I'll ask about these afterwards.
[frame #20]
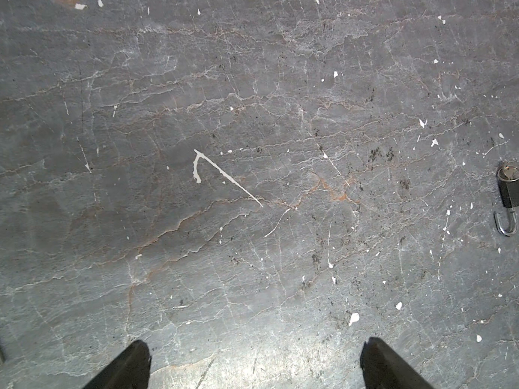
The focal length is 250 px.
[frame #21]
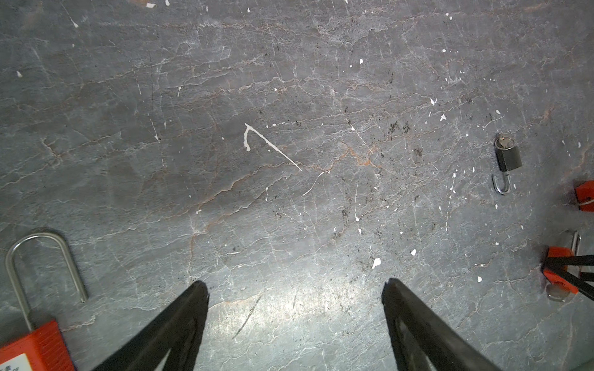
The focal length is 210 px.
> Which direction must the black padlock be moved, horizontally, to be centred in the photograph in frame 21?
left
